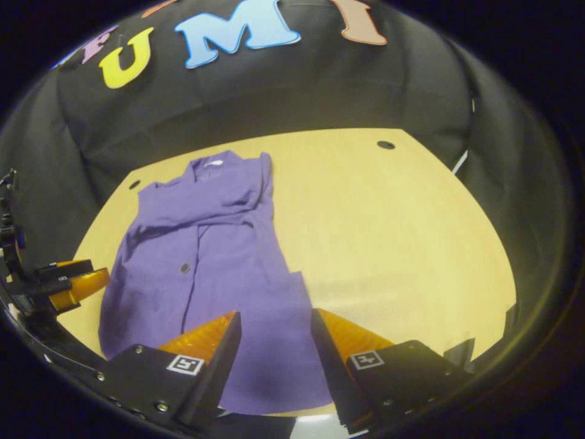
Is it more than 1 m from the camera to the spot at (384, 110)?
Nope

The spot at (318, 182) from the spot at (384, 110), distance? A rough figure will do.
45 cm

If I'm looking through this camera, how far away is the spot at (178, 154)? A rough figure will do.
62 cm

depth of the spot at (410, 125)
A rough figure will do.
55 cm

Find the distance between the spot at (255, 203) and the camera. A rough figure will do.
32 cm

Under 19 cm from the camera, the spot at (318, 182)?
Nope

